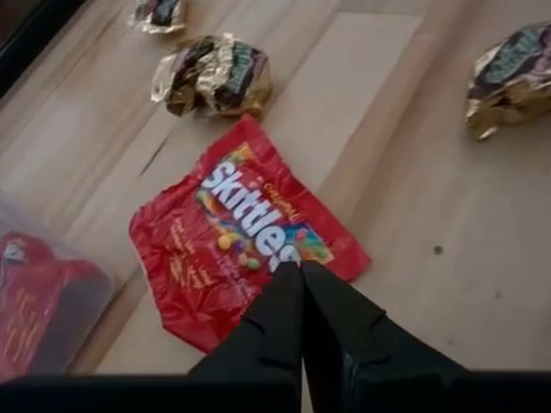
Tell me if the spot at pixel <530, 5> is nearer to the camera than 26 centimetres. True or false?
true
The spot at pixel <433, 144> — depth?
14.9 centimetres.
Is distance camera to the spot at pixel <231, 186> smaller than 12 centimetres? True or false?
false
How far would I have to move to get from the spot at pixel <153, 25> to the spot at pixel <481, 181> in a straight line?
It's about 20.5 centimetres.
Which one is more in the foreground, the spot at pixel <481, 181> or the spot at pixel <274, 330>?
The spot at pixel <274, 330>, by the look of it.
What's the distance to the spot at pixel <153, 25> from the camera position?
I'd estimate 25.1 centimetres.
